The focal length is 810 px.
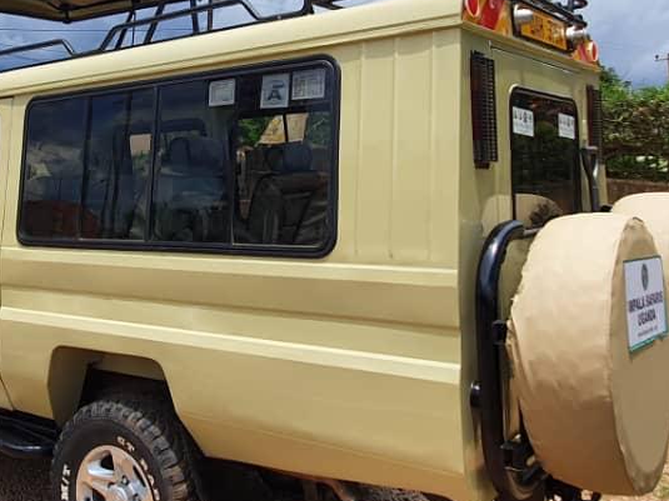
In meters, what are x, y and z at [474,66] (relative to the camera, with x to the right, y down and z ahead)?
(0.46, -0.62, 2.78)

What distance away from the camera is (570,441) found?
2590 mm

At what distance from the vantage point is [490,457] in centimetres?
274

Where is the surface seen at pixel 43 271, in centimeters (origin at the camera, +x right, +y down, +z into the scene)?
(-137, 11, 368)

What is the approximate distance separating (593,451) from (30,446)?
250 cm

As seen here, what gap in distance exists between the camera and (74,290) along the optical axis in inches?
141

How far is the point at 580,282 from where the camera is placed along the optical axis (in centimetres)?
256

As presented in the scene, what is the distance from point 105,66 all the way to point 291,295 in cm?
146

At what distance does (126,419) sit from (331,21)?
183cm

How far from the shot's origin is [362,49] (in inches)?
113

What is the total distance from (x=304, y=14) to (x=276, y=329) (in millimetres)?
1266

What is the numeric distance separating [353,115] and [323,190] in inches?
11.4

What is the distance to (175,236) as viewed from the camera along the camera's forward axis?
330 centimetres

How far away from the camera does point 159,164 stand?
338 centimetres

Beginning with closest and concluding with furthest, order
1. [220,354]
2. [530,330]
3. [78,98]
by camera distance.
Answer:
[530,330] < [220,354] < [78,98]

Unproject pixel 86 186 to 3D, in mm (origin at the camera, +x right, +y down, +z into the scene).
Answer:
(-1141, -290, 3618)

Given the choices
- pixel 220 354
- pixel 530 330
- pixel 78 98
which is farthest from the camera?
pixel 78 98

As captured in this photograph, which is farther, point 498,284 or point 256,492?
point 256,492

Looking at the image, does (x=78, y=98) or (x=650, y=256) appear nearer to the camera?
(x=650, y=256)

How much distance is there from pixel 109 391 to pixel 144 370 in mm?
324

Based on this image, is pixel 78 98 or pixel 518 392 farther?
pixel 78 98

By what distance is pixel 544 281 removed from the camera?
2601 mm

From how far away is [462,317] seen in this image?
2681 mm
